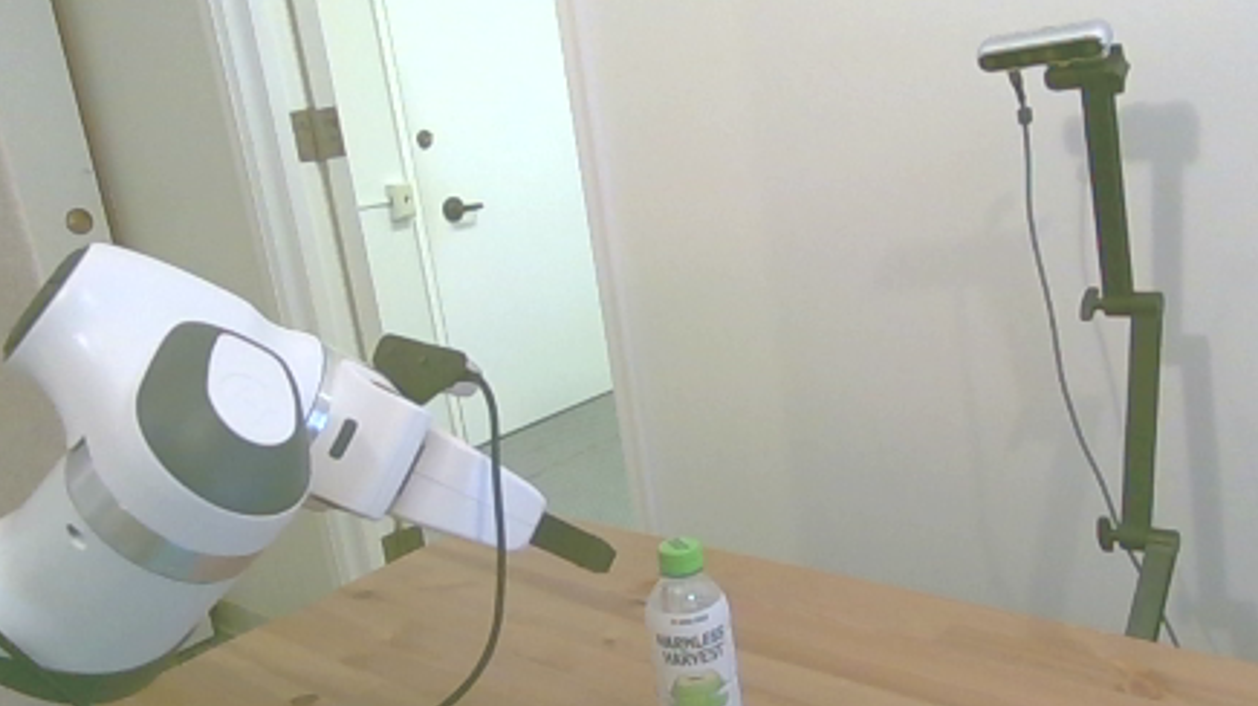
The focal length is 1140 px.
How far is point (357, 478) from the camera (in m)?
0.581
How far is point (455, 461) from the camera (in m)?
0.592
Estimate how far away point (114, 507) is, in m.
0.492
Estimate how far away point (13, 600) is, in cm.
53.8
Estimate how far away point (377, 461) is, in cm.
57.9
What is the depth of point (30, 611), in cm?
53.6
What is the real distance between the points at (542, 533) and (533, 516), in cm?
5.7
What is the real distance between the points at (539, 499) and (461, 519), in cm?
4.6
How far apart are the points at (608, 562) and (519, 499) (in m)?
0.128
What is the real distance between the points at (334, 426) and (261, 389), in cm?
4.3
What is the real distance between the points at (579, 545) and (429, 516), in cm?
13.3
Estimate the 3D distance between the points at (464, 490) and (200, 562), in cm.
13.4
